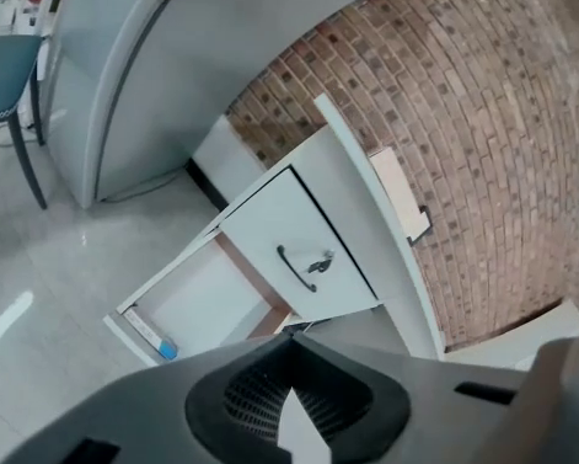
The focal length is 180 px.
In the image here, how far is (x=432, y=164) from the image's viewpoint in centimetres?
61.9

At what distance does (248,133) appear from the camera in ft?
2.54

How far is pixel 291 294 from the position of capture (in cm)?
37.1

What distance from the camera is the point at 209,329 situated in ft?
1.37

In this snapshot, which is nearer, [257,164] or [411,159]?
[411,159]

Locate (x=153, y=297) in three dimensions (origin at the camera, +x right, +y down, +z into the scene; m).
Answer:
(-0.316, 0.146, 0.354)

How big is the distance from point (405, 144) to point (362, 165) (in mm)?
630

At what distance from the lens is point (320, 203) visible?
0.28 m

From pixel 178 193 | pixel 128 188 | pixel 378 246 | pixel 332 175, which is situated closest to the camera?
pixel 332 175

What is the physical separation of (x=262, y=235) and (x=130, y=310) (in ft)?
0.96

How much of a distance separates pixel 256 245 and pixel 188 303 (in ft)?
0.81

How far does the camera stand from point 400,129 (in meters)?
0.60

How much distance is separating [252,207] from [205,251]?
0.795ft

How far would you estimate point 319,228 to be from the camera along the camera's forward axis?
0.931 ft

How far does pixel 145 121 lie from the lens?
0.40 metres

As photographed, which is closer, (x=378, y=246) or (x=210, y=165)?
(x=378, y=246)

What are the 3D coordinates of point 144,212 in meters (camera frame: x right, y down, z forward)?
(-0.581, -0.088, 0.636)

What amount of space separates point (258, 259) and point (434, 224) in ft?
2.69

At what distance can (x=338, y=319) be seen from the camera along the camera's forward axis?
38.18 inches

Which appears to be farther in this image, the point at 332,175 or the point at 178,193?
the point at 178,193

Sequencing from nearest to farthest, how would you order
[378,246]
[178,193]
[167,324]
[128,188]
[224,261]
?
[378,246], [167,324], [224,261], [128,188], [178,193]

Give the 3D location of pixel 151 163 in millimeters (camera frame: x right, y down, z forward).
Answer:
(-522, -272, 598)

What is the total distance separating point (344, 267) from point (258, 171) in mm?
645
